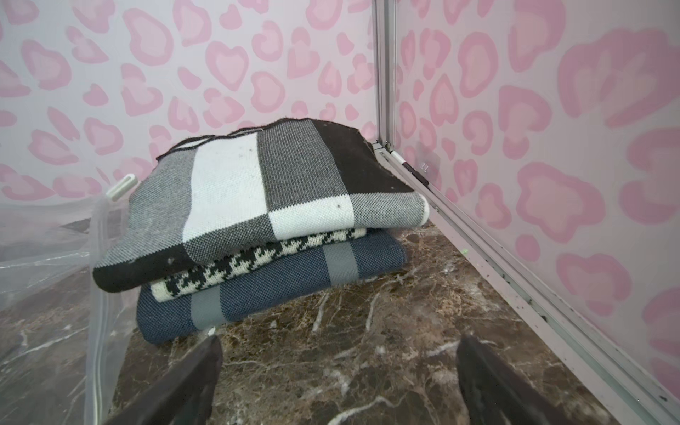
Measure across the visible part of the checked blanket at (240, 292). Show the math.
Actual size ≈ 28.8 cm
Opposite edges: (136, 318), (404, 252)
Size in the image = √((404 - 136)² + (318 - 252)²) = 276 px
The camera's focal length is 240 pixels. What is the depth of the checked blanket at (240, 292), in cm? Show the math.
Depth = focal length · actual size / size in the image = 240 · 28.8 / 276 = 25.0 cm
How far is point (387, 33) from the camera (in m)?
0.46
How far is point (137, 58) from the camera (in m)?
0.41
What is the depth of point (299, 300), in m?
0.27
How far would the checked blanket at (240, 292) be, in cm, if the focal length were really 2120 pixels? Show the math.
Depth = focal length · actual size / size in the image = 2120 · 28.8 / 276 = 221.2 cm
